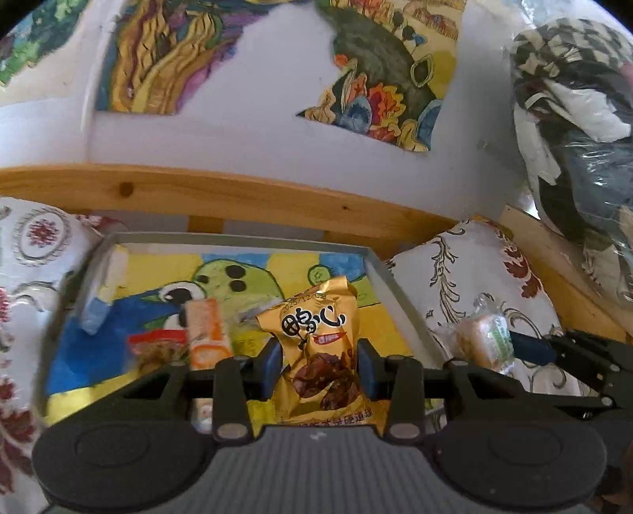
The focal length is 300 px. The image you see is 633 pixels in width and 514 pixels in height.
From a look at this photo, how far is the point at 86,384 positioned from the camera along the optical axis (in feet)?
0.541

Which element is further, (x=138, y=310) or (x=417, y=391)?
(x=138, y=310)

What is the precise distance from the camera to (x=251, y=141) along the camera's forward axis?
367mm

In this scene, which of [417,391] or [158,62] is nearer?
[417,391]

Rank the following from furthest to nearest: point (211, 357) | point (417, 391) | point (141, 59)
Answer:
point (141, 59) → point (211, 357) → point (417, 391)

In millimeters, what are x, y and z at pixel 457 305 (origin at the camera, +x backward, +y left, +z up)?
(-325, -167, -37)

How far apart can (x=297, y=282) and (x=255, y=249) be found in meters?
0.068

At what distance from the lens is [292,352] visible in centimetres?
13.9

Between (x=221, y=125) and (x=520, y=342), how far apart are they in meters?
0.408

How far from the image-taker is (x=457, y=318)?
319 mm

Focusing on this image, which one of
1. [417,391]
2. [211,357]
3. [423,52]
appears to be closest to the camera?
[417,391]

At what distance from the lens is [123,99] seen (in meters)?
0.269

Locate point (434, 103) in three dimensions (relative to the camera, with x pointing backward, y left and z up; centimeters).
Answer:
(-41.2, -19.7, 29.3)

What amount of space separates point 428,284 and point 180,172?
331mm

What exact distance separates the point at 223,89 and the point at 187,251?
0.723ft

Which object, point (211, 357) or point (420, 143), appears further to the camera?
point (420, 143)

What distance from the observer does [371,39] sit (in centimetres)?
32.7

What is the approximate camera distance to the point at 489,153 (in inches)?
19.52

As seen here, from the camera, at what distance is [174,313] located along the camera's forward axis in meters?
0.270

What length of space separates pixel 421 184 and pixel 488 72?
28.6cm

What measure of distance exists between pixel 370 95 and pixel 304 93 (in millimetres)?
104

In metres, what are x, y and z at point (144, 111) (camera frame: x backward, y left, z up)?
(-0.290, 0.230, 0.215)

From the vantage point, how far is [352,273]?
1.308ft
